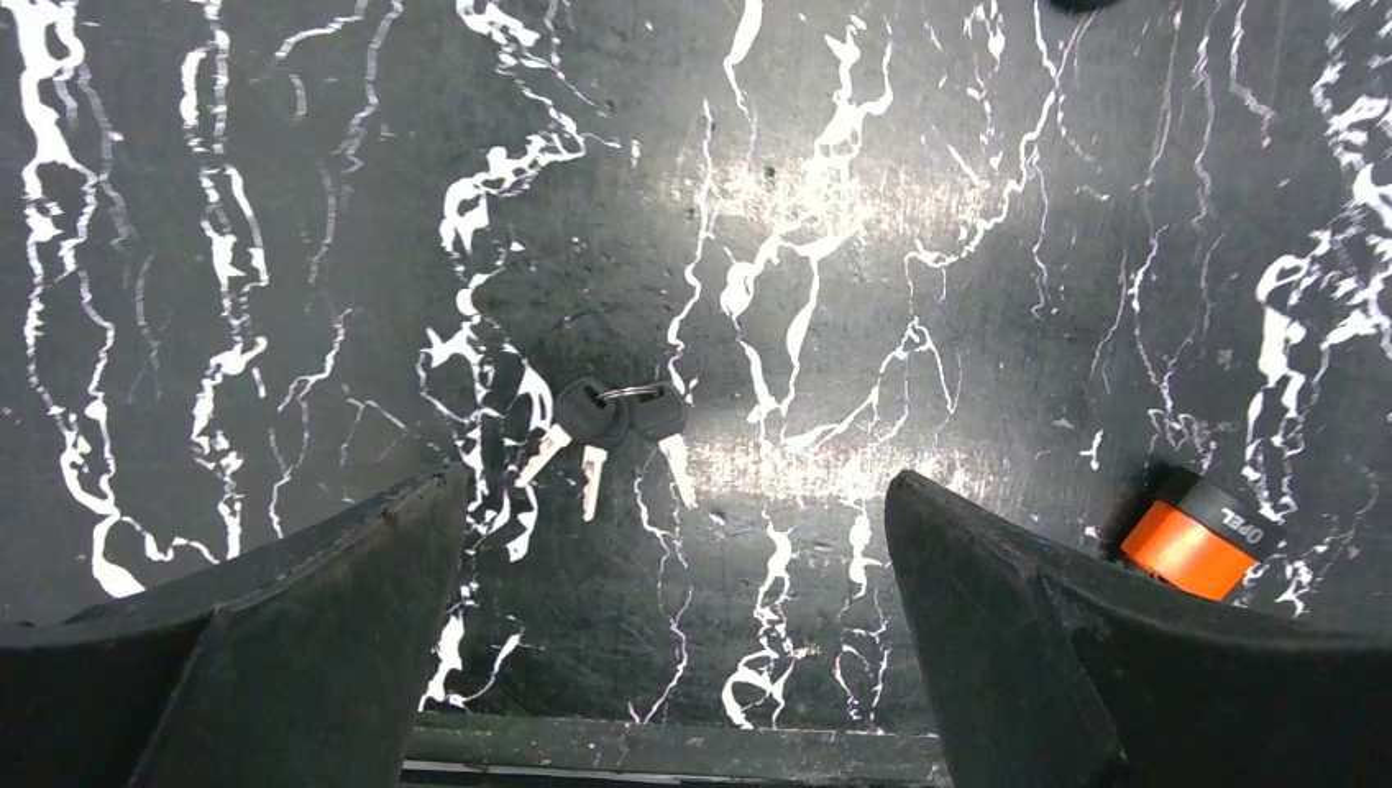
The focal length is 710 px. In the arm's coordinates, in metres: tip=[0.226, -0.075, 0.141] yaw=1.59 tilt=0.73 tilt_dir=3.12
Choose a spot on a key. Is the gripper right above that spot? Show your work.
Key: at (659, 409)
Going straight down, the gripper lands at: (663, 400)
Offset right in the image: about -0.002 m
Offset up in the image: about -0.003 m
Image right, in the arm's axes = (cos(yaw), sin(yaw)) = (cos(1.59), sin(1.59)) = (-0.019, 1.000)
Image up, in the arm's axes = (-sin(yaw), cos(yaw)) = (-1.000, -0.019)
Move = offset right * image right + offset up * image up = -0.002 * (-0.019, 1.000) + (-0.003) * (-1.000, -0.019) = (0.003, -0.002) m
Goal = tip + move = (0.226, -0.075) + (0.003, -0.002) = (0.229, -0.077) m
Length of the move = sqrt(0.003^2 + (-0.002)^2) = 0.004 m
Lined up (within 0.02 m)? 0.004 < 0.02, so yes
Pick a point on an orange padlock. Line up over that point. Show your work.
Orange padlock: at (1195, 542)
Going straight down, the gripper lands at: (663, 400)
Offset right in the image: about 0.205 m
Offset up in the image: about -0.053 m
Image right, in the arm's axes = (cos(yaw), sin(yaw)) = (cos(1.59), sin(1.59)) = (-0.019, 1.000)
Image up, in the arm's axes = (-sin(yaw), cos(yaw)) = (-1.000, -0.019)
Move = offset right * image right + offset up * image up = 0.205 * (-0.019, 1.000) + (-0.053) * (-1.000, -0.019) = (0.049, 0.206) m
Goal = tip + move = (0.226, -0.075) + (0.049, 0.206) = (0.275, 0.131) m
Length of the move = sqrt(0.049^2 + 0.206^2) = 0.212 m
Lined up to begin with (within 0.02 m)? 0.212 >= 0.02, so no
